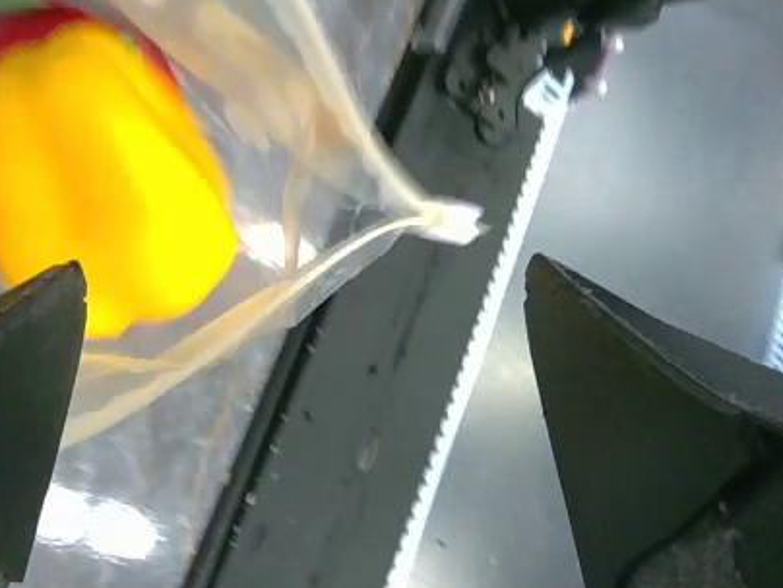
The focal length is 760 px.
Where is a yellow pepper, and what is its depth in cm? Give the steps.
Pixel: (92, 167)
Endpoints: (38, 42), (149, 320)
Apparent size = sqrt((149 - 38)**2 + (320 - 42)**2) = 299 px
True size ~ 8.5 cm
Distance from the camera = focal length * true size / apparent size = 760 * 8.5 / 299 = 21.6 cm
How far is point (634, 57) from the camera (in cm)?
62.0
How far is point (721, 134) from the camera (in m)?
0.681
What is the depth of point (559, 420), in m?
0.126
